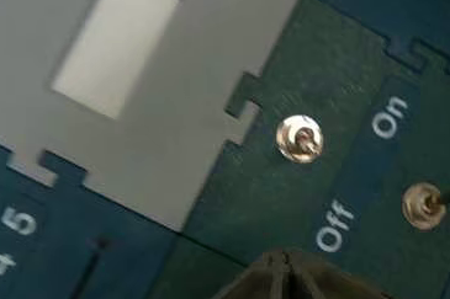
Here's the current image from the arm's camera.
### Would you mind estimating how wide the top switch at (300,138) is (millimeters)?
Edge to edge, the top switch at (300,138) spans 17 mm.

